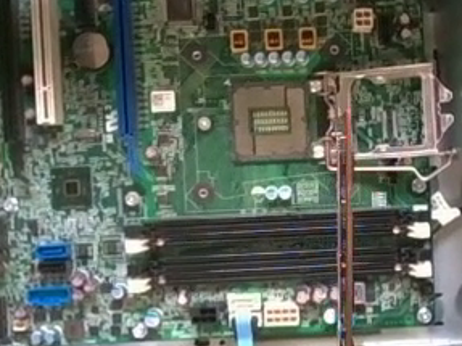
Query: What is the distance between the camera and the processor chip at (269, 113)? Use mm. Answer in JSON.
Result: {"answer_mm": 347}
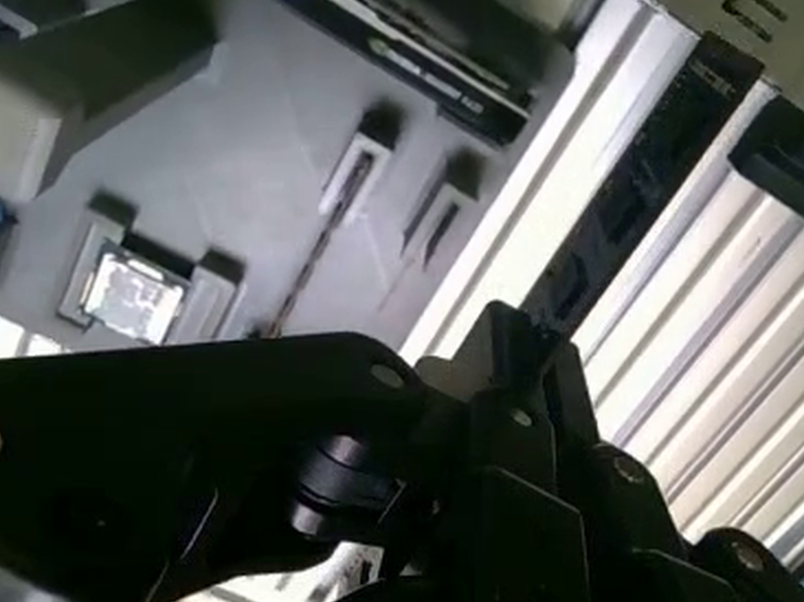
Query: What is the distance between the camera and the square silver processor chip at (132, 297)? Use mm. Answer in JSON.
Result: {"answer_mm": 349}
